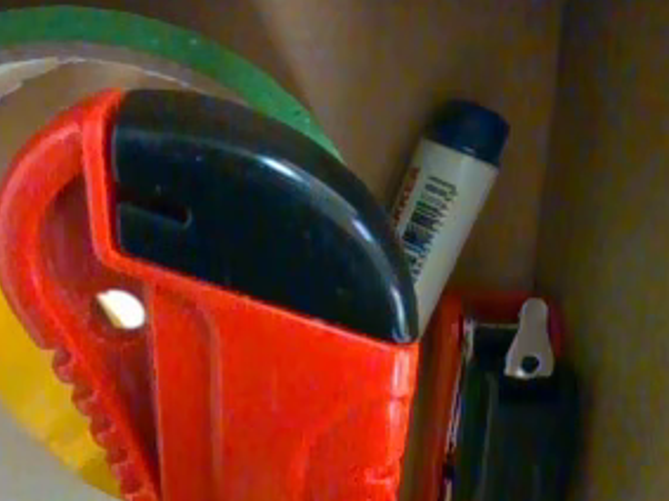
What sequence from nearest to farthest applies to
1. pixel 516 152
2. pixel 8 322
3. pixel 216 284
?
pixel 216 284
pixel 8 322
pixel 516 152

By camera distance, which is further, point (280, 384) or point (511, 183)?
point (511, 183)

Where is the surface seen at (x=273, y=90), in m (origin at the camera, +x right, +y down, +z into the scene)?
(-0.009, -0.022, 0.109)

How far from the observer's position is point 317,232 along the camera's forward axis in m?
0.066

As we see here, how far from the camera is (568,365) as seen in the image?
14.1 cm

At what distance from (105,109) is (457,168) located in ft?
0.287

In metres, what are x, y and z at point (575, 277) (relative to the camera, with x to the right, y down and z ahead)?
(0.044, 0.005, 0.144)

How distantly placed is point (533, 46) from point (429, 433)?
78 mm

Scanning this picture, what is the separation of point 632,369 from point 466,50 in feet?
0.217

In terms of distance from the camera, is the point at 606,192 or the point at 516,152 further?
the point at 516,152

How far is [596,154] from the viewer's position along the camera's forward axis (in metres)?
0.138

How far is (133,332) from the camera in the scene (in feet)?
0.237

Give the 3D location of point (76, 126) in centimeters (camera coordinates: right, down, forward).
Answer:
(-2.2, -1.1, 6.6)

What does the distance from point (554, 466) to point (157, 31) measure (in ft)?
0.325

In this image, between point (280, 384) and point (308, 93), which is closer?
point (280, 384)

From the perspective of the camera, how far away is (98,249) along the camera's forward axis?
0.219 feet

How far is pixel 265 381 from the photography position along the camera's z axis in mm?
68

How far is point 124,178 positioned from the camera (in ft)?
0.213

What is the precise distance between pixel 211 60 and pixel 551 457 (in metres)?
0.090

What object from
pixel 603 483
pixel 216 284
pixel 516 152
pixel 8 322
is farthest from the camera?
pixel 516 152

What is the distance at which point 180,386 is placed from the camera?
6.9cm

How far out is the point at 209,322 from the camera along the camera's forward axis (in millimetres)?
68
